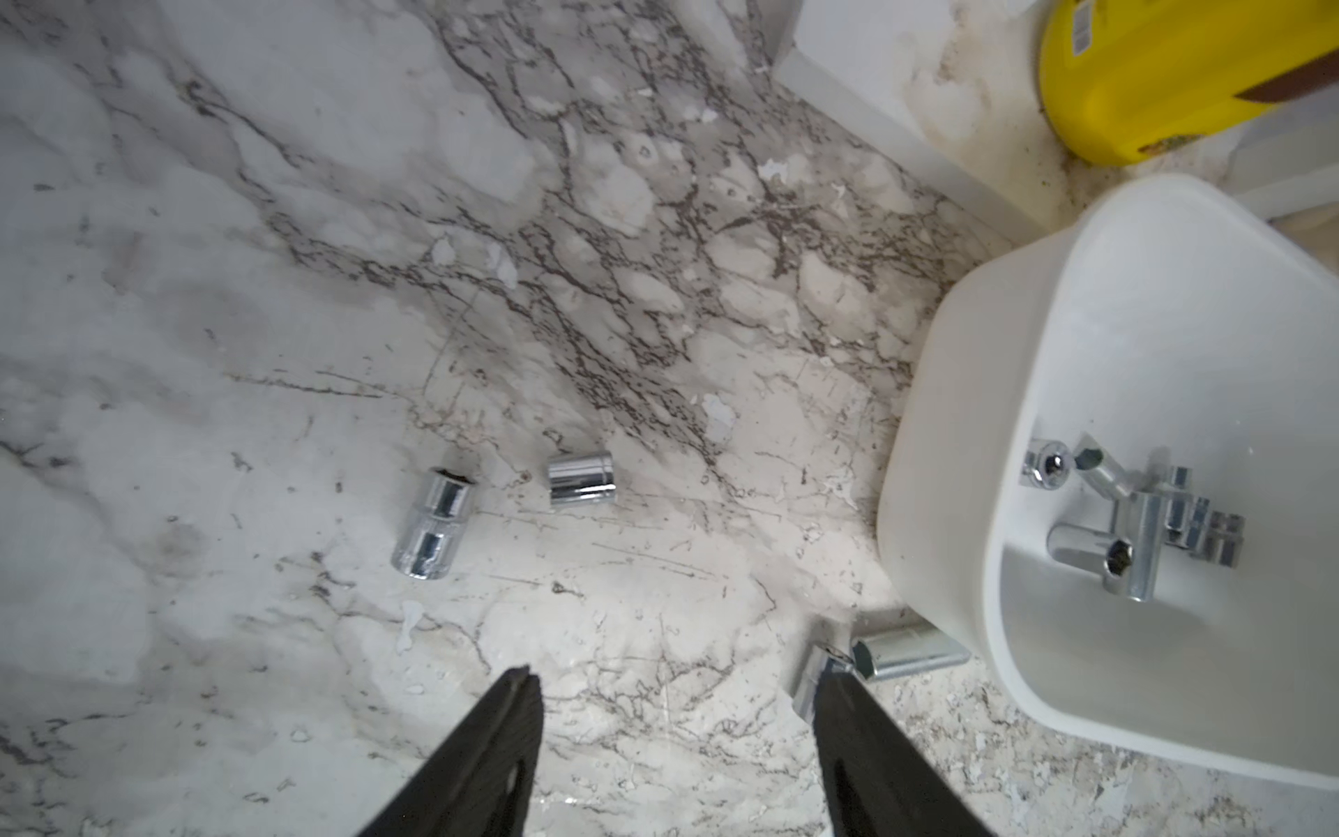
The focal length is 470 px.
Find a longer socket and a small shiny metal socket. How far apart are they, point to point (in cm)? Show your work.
Longer socket: at (908, 646), depth ≈ 18.9 cm
Small shiny metal socket: at (582, 477), depth ≈ 15.0 cm
Difference in the image plane ≈ 14.0 cm
Depth difference = 18.9 - 15.0 = 3.9 cm
Straight-line distance = √(difference in the image plane² + depth difference²) = √(14.0² + 3.9²) = 14.5 cm
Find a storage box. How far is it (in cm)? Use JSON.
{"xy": [935, 435], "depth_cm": 16.3}
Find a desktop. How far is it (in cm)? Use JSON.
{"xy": [253, 254], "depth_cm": 13.8}
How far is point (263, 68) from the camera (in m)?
0.136
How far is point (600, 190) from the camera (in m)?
0.162
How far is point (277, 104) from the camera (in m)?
0.137
